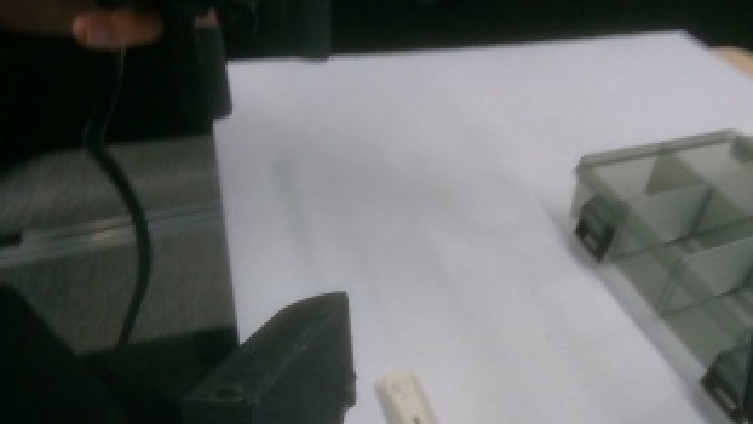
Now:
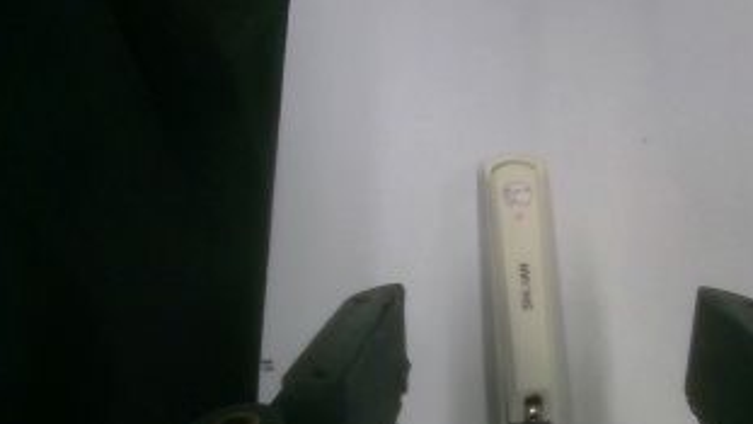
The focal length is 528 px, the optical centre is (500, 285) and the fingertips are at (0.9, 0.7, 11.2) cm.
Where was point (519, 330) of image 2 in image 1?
out of view
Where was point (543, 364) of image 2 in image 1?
out of view
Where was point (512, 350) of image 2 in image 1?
out of view
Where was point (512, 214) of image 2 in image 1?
[399, 396]
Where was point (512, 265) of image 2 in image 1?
[407, 419]
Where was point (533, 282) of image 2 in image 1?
out of view
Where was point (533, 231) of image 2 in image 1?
[415, 399]
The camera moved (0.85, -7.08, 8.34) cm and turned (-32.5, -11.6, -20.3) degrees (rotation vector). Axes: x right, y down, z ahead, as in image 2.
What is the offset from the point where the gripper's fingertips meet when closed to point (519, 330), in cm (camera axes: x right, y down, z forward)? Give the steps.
In image 1: out of view, so can't triangulate
Depth by eye ≈ 12.2 cm
Right of the camera = (x - centre x) × depth / focal length = (519 - 500) × 12.2 / 528 = 0.4 cm
Down from the camera = (y - centre y) × depth / focal length = (330 - 285) × 12.2 / 528 = 1.0 cm
From the fingertips = (right, down, depth) - fingertips = (0.4, 1.0, 12.2) - (0.9, 0.7, 11.2) = (-0.5, 0.3, 1.0) cm
Between the fingers? maybe
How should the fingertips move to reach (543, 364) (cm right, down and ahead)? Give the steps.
In image 1: out of view, so can't triangulate
Depth by eye ≈ 12.0 cm
Right of the camera = (x - centre x) × depth / focal length = (543 - 500) × 12.0 / 528 = 1.0 cm
Down from the camera = (y - centre y) × depth / focal length = (364 - 285) × 12.0 / 528 = 1.8 cm
From the fingertips = (right, down, depth) - fingertips = (1.0, 1.8, 12.0) - (0.9, 0.7, 11.2) = (0.1, 1.1, 0.8) cm
Between the fingers? maybe
